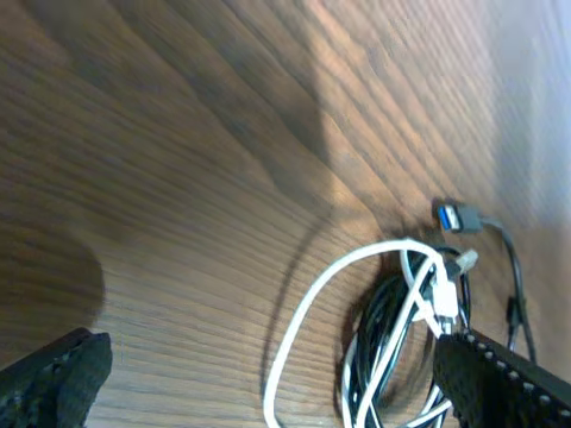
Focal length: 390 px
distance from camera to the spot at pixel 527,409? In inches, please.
About 2.6 inches from the camera.
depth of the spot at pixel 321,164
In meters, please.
I'd say 0.152 meters.
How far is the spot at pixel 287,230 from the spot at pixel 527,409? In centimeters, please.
Looks like 9.3 centimeters.
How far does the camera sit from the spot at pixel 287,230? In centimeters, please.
14.5 centimeters or so.
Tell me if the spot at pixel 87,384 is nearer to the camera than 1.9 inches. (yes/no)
No.
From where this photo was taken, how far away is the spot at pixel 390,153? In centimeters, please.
About 18.0 centimeters from the camera.
